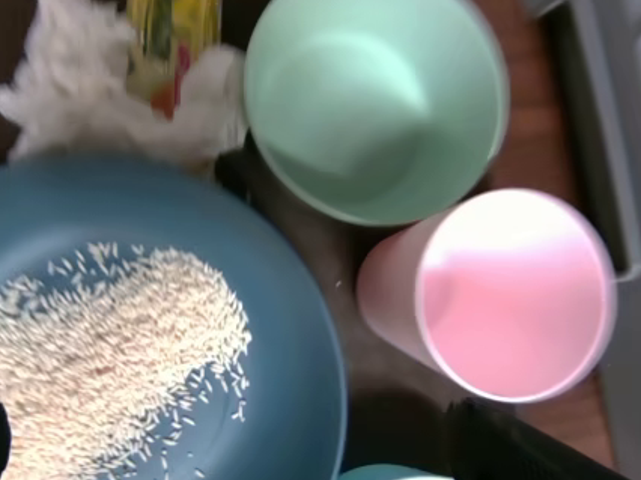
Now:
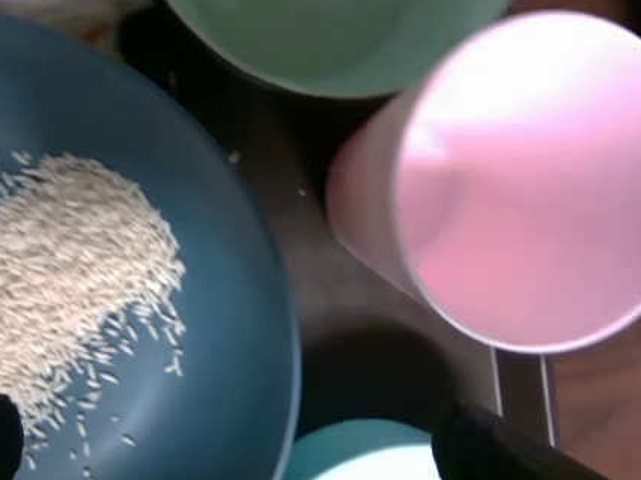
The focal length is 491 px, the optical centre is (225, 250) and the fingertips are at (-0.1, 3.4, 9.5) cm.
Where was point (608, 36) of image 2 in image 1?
[551, 207]
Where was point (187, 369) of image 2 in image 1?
[249, 416]
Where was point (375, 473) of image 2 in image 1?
out of view
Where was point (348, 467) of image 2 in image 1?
out of view
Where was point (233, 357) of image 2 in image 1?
[289, 406]
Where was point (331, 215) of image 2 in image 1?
[361, 302]
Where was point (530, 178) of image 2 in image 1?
[505, 286]
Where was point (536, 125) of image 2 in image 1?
[509, 251]
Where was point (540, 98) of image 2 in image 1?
[511, 235]
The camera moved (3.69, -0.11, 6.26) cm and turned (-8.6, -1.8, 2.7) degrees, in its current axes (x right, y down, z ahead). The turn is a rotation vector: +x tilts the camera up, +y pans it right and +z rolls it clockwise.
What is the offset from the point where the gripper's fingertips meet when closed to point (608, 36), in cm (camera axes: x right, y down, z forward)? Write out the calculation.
Same point in image 1: (551, 207)
Lens distortion: small
With the camera's turn undone = (551, 207) rotated by (8.6, 1.8, -2.7) degrees = (579, 113)
Disparity in y = 113 − 36 = 77 px
Pixels from centre = 113 − 250 = -137 px
Depth = (focal length × move down − pixels from centre × move ahead) / disparity = (491 × (-0.11) − (-137) × 6.26) / 77 = (-54.01 − (-857.62)) / 77 = 803.61 / 77 = 10.4 cm
Right of the camera ≈ 8.3 cm
Down from the camera ≈ -4.6 cm
Offset = (right, down, depth) − fingertips = (8.3, -4.6, 10.4) − (-0.1, 3.4, 9.5) = (8.4, -8.0, 0.9) cm
Between the fingers? no
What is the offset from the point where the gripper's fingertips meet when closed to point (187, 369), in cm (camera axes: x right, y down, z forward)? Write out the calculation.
Same point in image 1: (249, 416)
Lens distortion: small
With the camera's turn undone = (249, 416) rotated by (8.6, 1.8, -2.7) degrees = (269, 336)
Disparity in x = 269 − 187 = 82 px
Pixels from centre = 269 − 225 = 44 px
Depth = (focal length × move right − pixels from centre × move ahead) / disparity = (491 × 3.69 − 44 × 6.26) / 82 = (1811.79 − 275.44) / 82 = 1536.35 / 82 = 18.7 cm
Right of the camera = (x − centre x) × depth / focal length = (187 − 225) × 18.7 / 491 = -1.4 cm
Down from the camera = (y − centre y) × depth / focal length = (369 − 250) × 18.7 / 491 = 4.5 cm
Offset = (right, down, depth) − fingertips = (-1.4, 4.5, 18.7) − (-0.1, 3.4, 9.5) = (-1.3, 1.1, 9.2) cm
Between the fingers? no
